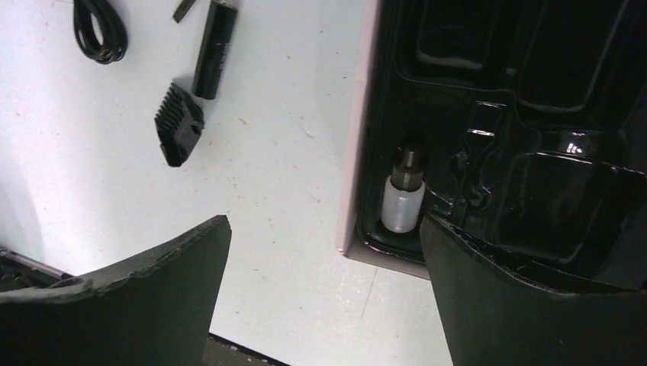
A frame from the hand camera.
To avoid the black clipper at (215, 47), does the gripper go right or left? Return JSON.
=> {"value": "right"}
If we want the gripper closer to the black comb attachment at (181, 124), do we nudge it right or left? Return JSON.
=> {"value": "left"}
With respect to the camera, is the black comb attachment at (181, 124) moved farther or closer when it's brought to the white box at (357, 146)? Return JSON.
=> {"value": "closer"}
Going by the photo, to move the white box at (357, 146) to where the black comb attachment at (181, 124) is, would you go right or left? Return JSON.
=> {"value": "left"}
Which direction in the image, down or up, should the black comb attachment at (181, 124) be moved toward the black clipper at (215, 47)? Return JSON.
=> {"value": "up"}
